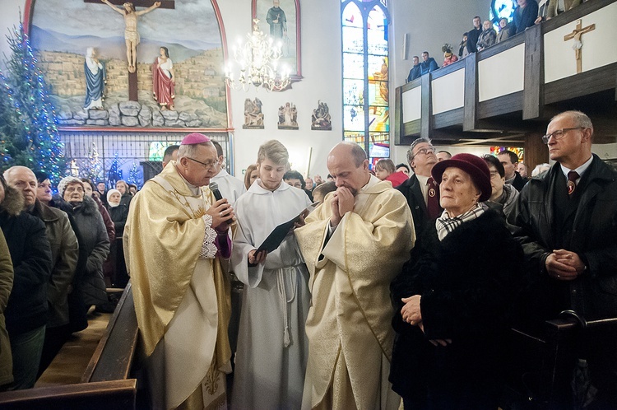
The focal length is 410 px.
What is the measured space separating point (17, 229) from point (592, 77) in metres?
8.05

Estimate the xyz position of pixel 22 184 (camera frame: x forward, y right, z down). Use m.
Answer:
(2.93, -2.03, -0.14)

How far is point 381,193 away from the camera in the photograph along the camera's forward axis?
2.48 meters

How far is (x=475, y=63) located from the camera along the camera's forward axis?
32.6 ft

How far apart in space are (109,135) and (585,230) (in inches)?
537

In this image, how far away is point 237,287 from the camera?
3.11 metres

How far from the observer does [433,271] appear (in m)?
1.93

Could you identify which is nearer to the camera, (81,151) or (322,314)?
(322,314)

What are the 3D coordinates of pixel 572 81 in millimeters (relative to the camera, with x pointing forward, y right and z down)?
(7207, 4617, -2161)

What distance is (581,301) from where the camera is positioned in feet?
7.55

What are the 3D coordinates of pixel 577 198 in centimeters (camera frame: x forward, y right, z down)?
(239, 156, -4)

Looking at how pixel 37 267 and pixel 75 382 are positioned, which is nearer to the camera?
pixel 37 267

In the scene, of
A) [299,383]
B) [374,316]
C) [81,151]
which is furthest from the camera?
[81,151]

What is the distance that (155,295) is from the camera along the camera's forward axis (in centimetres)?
239

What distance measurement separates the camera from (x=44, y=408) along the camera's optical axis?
1.47 metres

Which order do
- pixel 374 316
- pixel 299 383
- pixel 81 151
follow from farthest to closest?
pixel 81 151
pixel 299 383
pixel 374 316

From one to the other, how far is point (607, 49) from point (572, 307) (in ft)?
20.0

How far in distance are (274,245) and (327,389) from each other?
34.8 inches

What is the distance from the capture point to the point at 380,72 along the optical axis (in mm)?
15336

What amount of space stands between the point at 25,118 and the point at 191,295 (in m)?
9.78

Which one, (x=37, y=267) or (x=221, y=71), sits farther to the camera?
(x=221, y=71)

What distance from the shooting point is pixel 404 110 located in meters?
14.0

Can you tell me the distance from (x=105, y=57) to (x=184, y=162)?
41.9 feet
